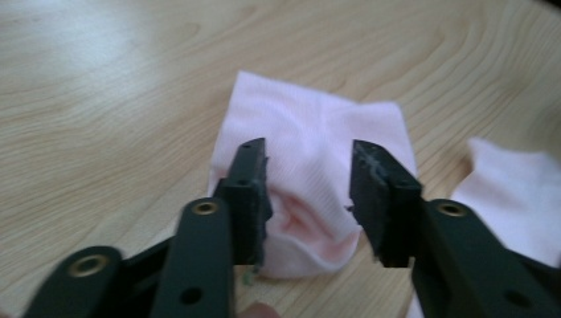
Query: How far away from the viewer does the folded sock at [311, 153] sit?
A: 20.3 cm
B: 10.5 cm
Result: B: 10.5 cm
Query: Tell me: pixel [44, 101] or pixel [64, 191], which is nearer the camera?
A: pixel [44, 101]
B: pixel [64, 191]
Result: B: pixel [64, 191]
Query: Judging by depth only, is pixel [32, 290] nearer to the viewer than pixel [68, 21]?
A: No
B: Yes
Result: B: Yes
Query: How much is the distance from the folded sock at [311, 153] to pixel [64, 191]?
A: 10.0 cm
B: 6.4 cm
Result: A: 10.0 cm
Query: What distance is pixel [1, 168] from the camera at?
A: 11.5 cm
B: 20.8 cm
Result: A: 11.5 cm
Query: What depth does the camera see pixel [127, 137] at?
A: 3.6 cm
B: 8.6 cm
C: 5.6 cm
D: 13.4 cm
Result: D: 13.4 cm
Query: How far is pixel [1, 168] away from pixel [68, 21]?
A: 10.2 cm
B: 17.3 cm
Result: A: 10.2 cm
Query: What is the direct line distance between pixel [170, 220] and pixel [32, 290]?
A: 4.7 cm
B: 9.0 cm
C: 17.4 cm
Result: A: 4.7 cm
